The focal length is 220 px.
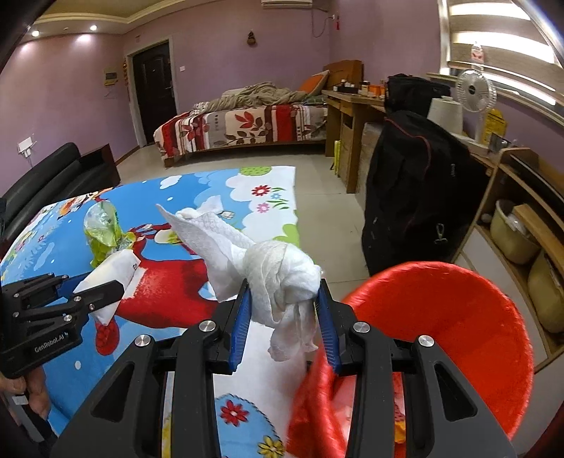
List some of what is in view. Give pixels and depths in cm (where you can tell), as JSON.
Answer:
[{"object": "crumpled white tissue", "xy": [282, 278], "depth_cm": 10.7}, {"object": "red bin", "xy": [486, 316]}]

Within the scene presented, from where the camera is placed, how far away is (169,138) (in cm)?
198.2

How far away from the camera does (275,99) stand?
94.11 inches

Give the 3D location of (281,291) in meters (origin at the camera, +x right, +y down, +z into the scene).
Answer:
(-0.001, 0.030, 0.107)

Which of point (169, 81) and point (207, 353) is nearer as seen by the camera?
point (207, 353)

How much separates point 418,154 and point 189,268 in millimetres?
650

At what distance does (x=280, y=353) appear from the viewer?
0.377 feet

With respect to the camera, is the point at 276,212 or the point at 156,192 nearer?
the point at 276,212

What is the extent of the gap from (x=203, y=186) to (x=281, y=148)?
2.117m

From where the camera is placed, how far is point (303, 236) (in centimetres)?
125.5

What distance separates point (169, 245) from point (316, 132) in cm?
207.8

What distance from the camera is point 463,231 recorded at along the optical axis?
53.1 centimetres

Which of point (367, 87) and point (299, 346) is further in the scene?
point (367, 87)

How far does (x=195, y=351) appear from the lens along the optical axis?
0.203 feet

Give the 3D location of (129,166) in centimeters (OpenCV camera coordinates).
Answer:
(-235.5, -100.8, 259.1)

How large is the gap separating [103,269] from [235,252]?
5.21 inches

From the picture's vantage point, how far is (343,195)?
157.3 centimetres

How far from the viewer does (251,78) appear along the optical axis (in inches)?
110.33
